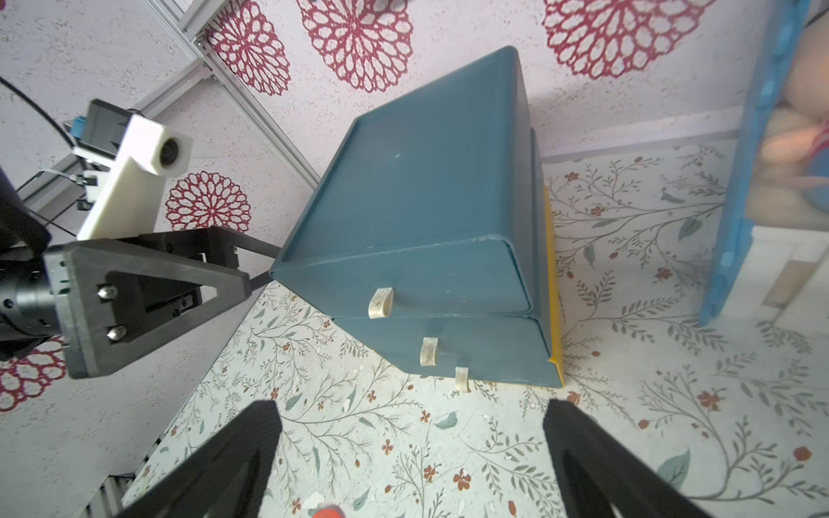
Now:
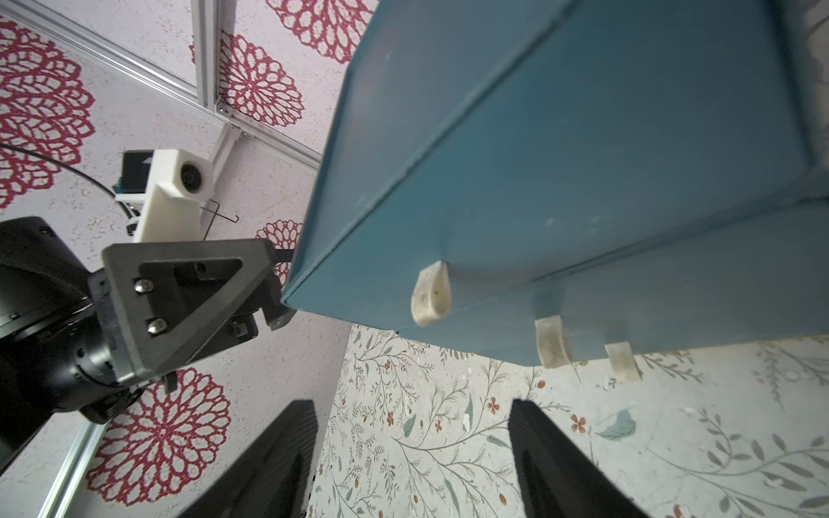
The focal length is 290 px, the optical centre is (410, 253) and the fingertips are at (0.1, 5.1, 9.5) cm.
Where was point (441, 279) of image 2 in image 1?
[390, 297]
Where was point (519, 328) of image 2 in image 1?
[413, 340]
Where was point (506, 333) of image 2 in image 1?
[405, 341]
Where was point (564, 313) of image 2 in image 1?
[441, 338]
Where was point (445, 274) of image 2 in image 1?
[392, 295]
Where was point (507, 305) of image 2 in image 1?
[412, 324]
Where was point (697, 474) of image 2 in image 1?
[477, 451]
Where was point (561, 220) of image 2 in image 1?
[452, 292]
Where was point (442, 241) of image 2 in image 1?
[396, 279]
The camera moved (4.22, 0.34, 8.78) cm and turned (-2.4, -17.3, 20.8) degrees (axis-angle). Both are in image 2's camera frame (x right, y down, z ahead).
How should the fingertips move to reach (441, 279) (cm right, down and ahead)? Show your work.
Match in image 1: (390, 297)
Lens distortion: small
Without the rotation = (390, 297) rotated by (2.4, 17.3, -20.8) degrees = (492, 274)
Shift in x = 492 − 441 = 51 px
Pixels from centre = 492 − 410 = 82 px
Depth = (focal length × move right − pixels from centre × move ahead) ÷ shift = (290 × 4.22 − 82 × 8.78) ÷ 51 = (1223.8 − 719.96) ÷ 51 = 503.84 ÷ 51 = 9.9 cm
Right of the camera = (x − centre x) × depth ÷ focal length = (441 − 410) × 9.9 ÷ 290 = 1.1 cm
Down from the camera = (y − centre y) × depth ÷ focal length = (279 − 253) × 9.9 ÷ 290 = 0.9 cm
Offset = (right, down, depth) − fingertips = (1.1, 0.9, 9.9) − (0.1, 5.1, 9.5) = (1.0, -4.2, 0.4) cm
Is that point where the fingertips would close? no
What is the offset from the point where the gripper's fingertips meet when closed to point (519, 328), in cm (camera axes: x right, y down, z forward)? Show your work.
Match in image 1: (413, 340)
Lens distortion: small, but non-square pixels can throw off triangulation
Depth ≈ 16.6 cm
Right of the camera ≈ 6.2 cm
Down from the camera ≈ 4.0 cm
Offset = (right, down, depth) − fingertips = (6.2, 4.0, 16.6) − (0.1, 5.1, 9.5) = (6.1, -1.1, 7.1) cm
Is that point where the fingertips would close? no
